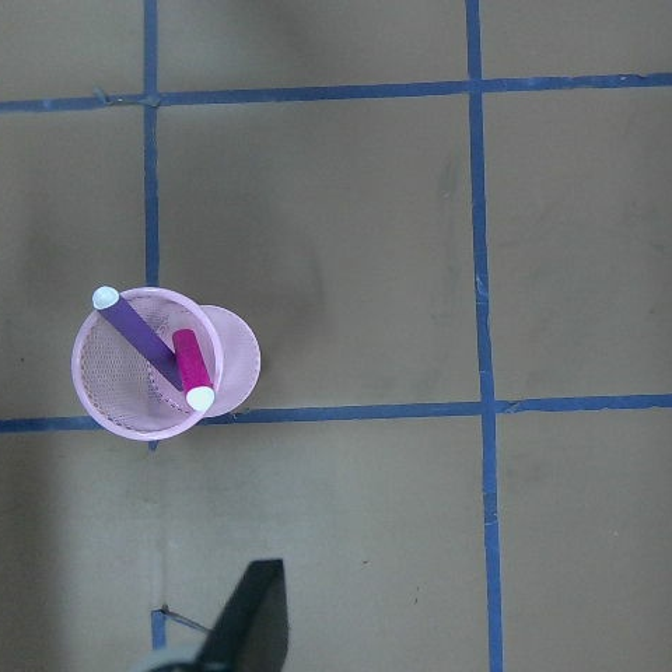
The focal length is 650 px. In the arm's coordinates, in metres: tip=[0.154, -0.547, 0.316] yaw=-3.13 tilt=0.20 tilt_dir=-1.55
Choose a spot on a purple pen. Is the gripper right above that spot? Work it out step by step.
Purple pen: pixel (112, 307)
Going straight down, the gripper lands at: (451, 452)
Offset right in the image ~ -0.182 m
Offset up in the image ~ 0.094 m
Image right, in the arm's axes = (cos(yaw), sin(yaw)) = (cos(-3.13), sin(-3.13)) = (-1.000, -0.012)
Image up, in the arm's axes = (-sin(yaw), cos(yaw)) = (0.012, -1.000)
Move = offset right * image right + offset up * image up = -0.182 * (-1.000, -0.012) + 0.094 * (0.012, -1.000) = (0.183, -0.092) m
Goal = tip + move = (0.154, -0.547) + (0.183, -0.092) = (0.337, -0.639) m
Length of the move = sqrt(0.183**2 + (-0.092)**2) = 0.205 m
Lined up (within 0.02 m)? 0.205 >= 0.02, so no
